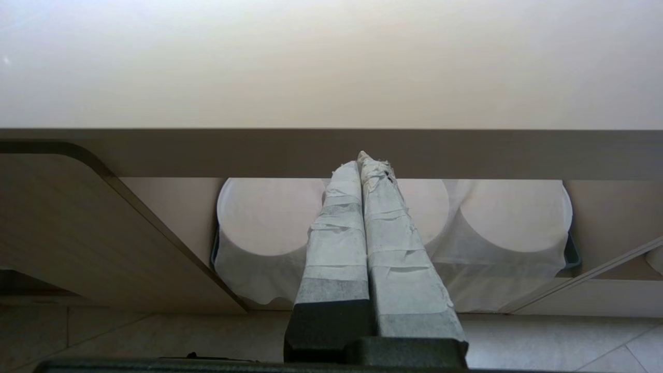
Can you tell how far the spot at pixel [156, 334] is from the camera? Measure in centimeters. 102.4
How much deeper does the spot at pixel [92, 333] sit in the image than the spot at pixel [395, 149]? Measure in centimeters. 70.6
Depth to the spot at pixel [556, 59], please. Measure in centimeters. 33.8
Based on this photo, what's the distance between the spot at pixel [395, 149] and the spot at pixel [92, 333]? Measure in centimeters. 118.3
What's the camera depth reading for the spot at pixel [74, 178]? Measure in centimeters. 36.4
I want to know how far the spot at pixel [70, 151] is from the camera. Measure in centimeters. 32.8
